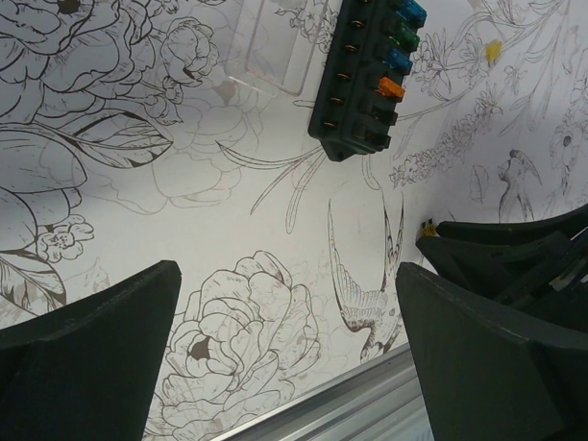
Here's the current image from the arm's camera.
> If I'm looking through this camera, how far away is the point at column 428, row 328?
11.6 centimeters
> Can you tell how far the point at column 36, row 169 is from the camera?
16.1 centimeters
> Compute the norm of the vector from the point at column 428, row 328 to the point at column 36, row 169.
16.9 centimeters
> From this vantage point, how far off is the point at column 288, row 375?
28.4 centimeters
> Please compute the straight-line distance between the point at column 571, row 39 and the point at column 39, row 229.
54.4 centimeters
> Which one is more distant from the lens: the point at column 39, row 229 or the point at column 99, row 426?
the point at column 39, row 229
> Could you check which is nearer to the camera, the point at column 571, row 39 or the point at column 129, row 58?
the point at column 129, row 58
